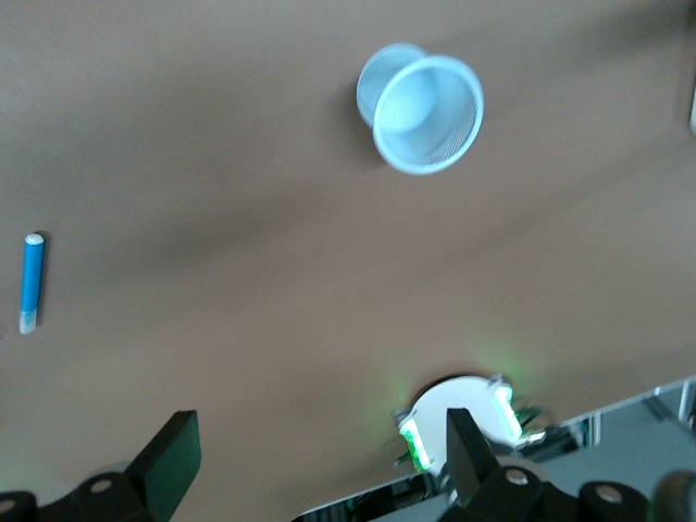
The horizontal direction the blue marker at pixel (33,241) must move in the image to reach the blue cup at pixel (419,98) is right.
Looking at the image, the blue cup at pixel (419,98) is positioned relative to the blue marker at pixel (33,241) in this vertical direction: up.
